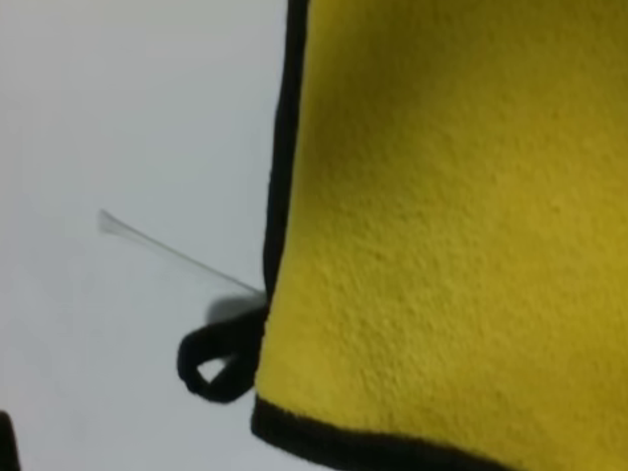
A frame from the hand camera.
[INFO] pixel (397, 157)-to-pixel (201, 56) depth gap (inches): 1.9
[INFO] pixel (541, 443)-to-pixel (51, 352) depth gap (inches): 4.9
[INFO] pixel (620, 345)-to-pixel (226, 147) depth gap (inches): 2.5
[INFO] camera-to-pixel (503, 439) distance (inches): 6.7
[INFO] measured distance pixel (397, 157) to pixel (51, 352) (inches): 7.0
